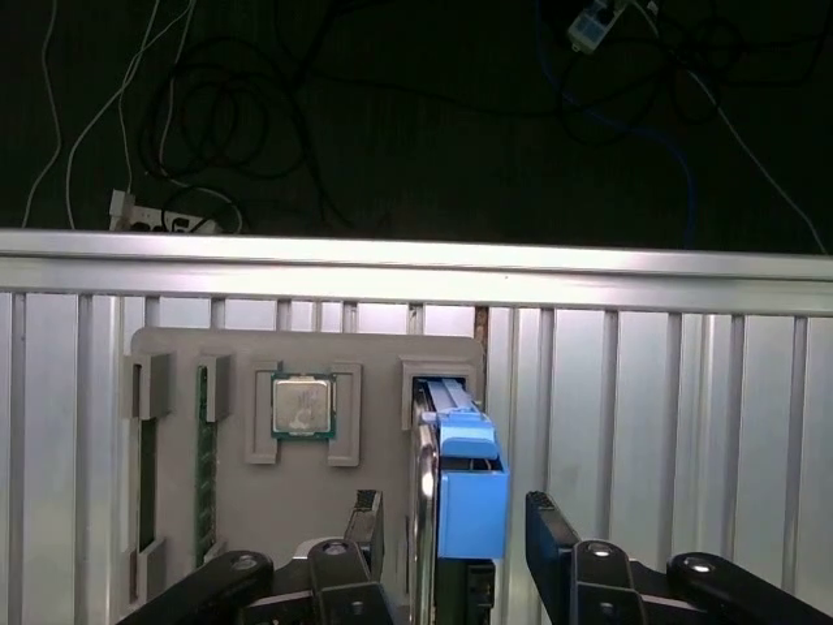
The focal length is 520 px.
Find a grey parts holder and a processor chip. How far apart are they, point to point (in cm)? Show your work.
Grey parts holder: pixel (284, 494), depth ~ 30.4 cm
Processor chip: pixel (302, 397), depth ~ 29.1 cm
Difference in the image plane ~ 6.1 cm
Depth difference = 30.4 - 29.1 = 1.3 cm
Straight-line distance = sqrt(difference in the image plane**2 + depth difference**2) = sqrt(6.1**2 + 1.3**2) = 6.2 cm
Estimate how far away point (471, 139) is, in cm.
113.9
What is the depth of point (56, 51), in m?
1.126
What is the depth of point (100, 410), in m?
0.309
